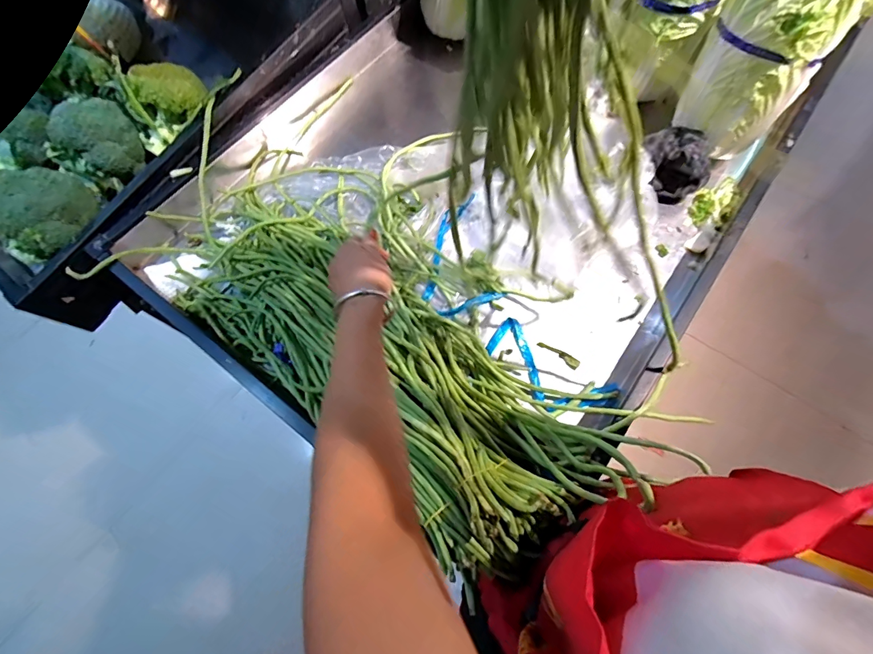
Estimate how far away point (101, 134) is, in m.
0.635
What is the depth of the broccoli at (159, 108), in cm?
68.7
